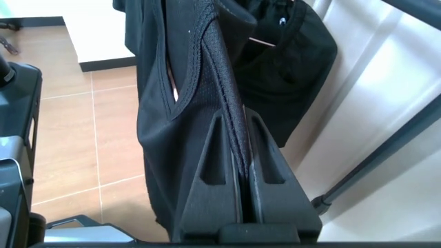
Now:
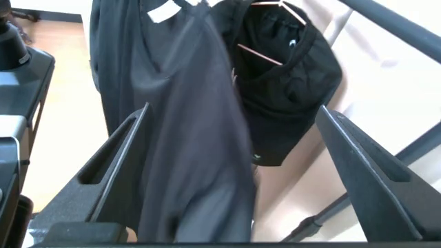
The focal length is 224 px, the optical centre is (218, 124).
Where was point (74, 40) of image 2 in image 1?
[60, 44]
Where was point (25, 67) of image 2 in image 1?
[12, 84]
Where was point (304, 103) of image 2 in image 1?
[302, 82]
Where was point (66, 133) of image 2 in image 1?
[68, 141]
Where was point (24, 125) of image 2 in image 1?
[21, 144]
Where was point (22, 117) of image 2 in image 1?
[17, 137]
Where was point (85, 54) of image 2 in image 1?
[74, 57]
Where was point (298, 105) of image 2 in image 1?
[295, 85]
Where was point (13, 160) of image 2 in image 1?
[16, 182]
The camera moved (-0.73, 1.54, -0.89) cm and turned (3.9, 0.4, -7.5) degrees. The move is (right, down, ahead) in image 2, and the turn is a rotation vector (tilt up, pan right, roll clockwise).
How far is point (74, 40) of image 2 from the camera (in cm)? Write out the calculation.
Match in image 1: (60, 44)
Lens distortion: small
Without the rotation = (60, 44) rotated by (-3.9, -0.4, 7.5) degrees = (72, 41)
Shift in x = 72 - 74 = -2 px, too small to triangulate
Depth by eye ≈ 203.7 cm
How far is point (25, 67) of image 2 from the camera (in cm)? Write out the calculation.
Match in image 1: (12, 84)
Lens distortion: small
Without the rotation = (12, 84) rotated by (-3.9, -0.4, 7.5) degrees = (18, 73)
Shift in x = 18 - 25 = -7 px, too small to triangulate
Depth by eye ≈ 47.0 cm
